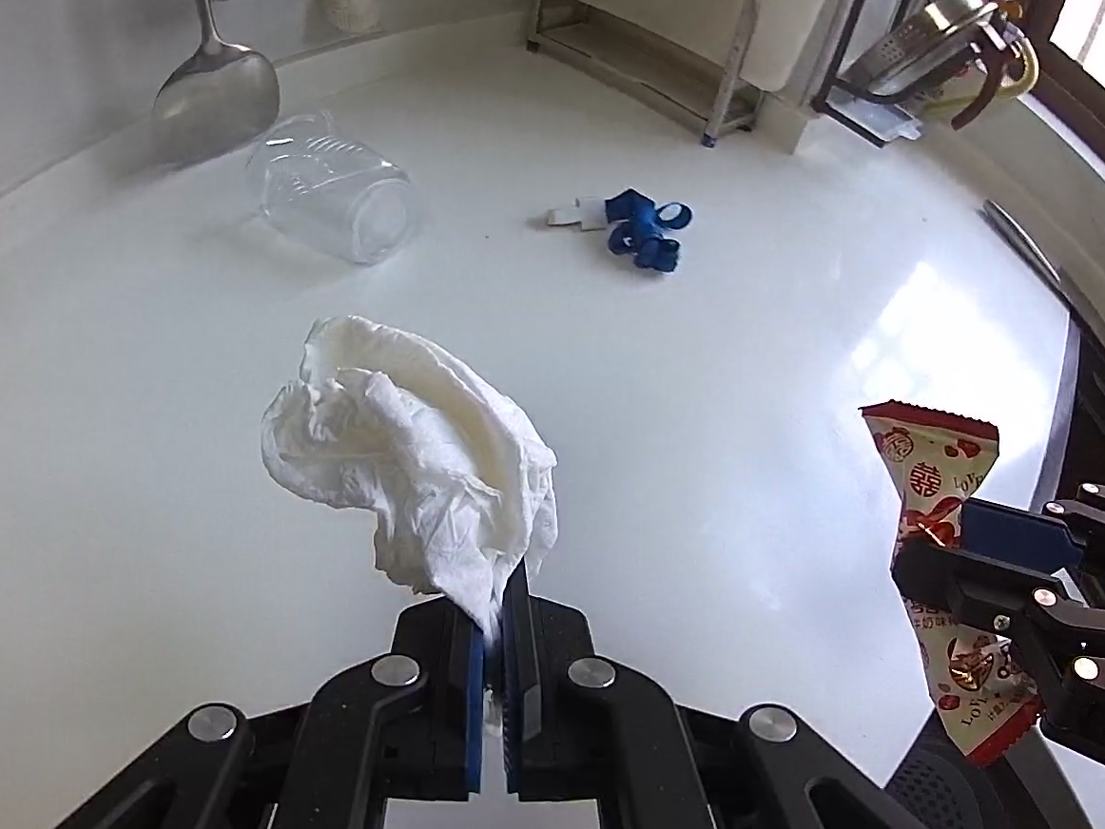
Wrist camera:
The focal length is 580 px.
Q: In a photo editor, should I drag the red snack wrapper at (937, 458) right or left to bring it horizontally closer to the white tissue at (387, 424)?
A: left
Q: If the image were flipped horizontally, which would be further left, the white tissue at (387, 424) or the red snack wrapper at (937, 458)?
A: the red snack wrapper
